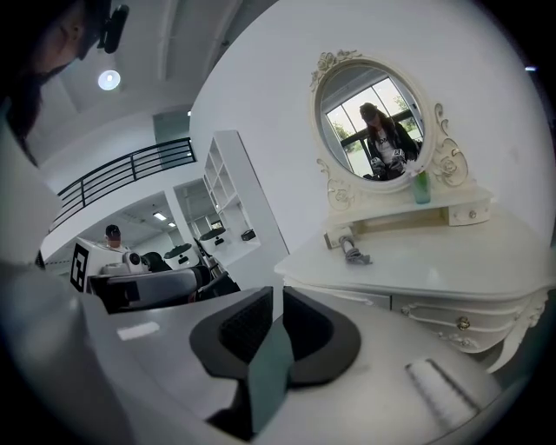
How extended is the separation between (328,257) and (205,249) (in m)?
2.21

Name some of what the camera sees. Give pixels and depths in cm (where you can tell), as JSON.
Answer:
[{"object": "white dressing table", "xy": [451, 269]}, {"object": "hair dryer", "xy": [351, 245], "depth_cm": 42.9}, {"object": "oval mirror", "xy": [373, 121]}]

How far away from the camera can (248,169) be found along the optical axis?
3.758 feet

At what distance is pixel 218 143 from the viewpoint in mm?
1013

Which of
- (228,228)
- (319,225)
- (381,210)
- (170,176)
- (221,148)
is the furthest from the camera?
(170,176)

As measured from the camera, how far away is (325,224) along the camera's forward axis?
25.67 inches

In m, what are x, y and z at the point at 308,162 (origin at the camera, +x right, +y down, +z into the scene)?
(0.186, -0.332, 0.695)

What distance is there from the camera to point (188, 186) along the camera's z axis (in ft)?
9.54

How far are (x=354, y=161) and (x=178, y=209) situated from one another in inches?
126.69

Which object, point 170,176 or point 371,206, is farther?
point 170,176

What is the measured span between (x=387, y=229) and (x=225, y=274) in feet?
3.62

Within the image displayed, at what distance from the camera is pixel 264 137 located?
874 millimetres

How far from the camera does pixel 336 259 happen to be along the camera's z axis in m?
0.45

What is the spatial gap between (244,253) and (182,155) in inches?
130.98

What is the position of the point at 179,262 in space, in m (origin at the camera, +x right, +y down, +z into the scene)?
(-1.565, 0.661, 1.778)

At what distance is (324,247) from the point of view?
58.1 centimetres

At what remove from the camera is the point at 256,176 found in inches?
46.37

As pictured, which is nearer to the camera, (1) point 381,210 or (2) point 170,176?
(1) point 381,210
